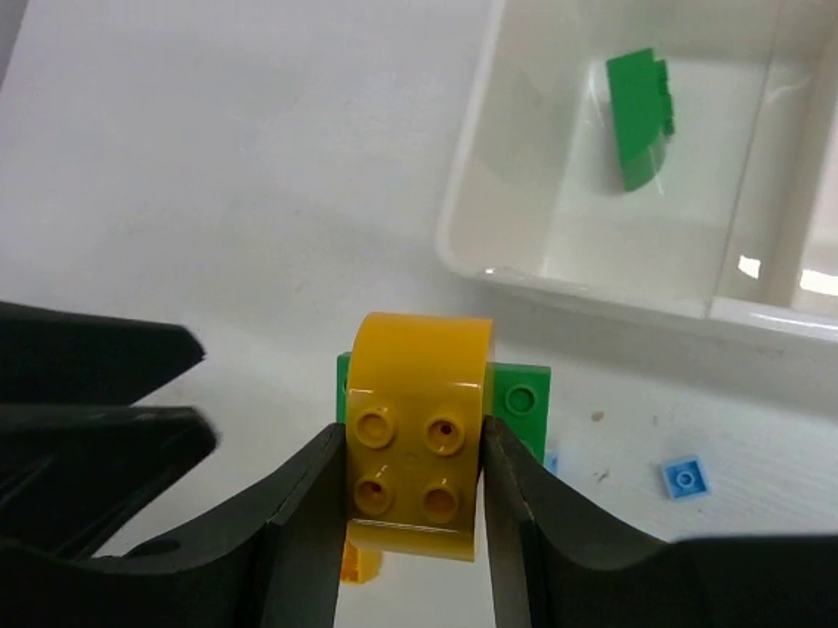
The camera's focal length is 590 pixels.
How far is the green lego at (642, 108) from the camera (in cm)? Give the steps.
True size ≈ 5.2 cm
Opposite edges: (635, 51), (651, 179)
Size in the image = √((651 − 635)² + (179 − 51)²) = 129 px
Distance from the camera = focal length × true size / size in the image = 590 × 5.2 / 129 = 23.8 cm
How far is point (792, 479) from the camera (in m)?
0.233
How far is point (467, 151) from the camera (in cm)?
20.0
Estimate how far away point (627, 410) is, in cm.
26.0
